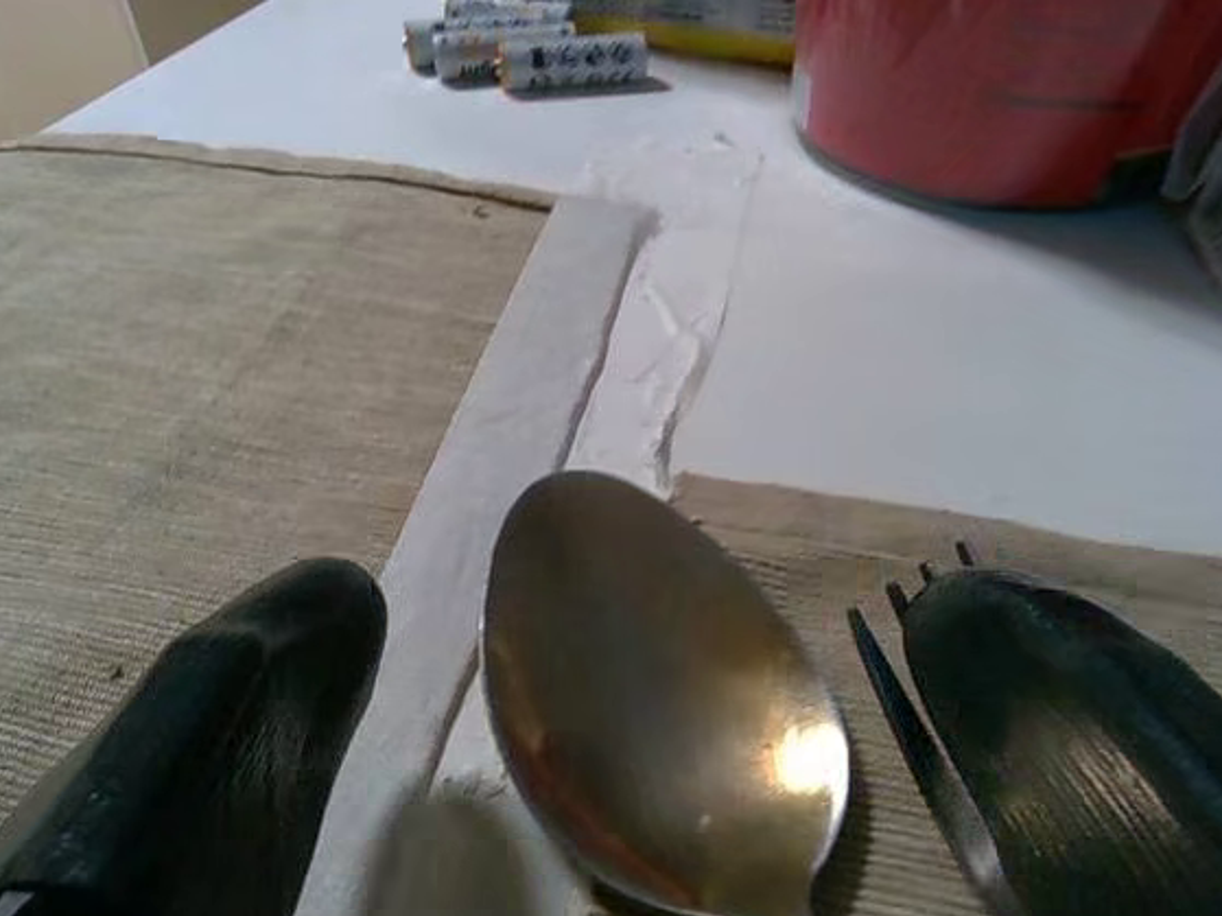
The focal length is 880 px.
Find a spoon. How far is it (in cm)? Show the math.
Pixel: (654, 709)
Edge pixels: (576, 866), (816, 670)
Apparent span = √((816 - 576)² + (866 - 670)²) = 310 px
Real span ≈ 3.8 cm
Distance = focal length · real span / apparent span = 880 · 3.8 / 310 = 10.8 cm
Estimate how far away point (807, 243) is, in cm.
20.4
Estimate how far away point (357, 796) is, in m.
0.106
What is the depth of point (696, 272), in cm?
19.6
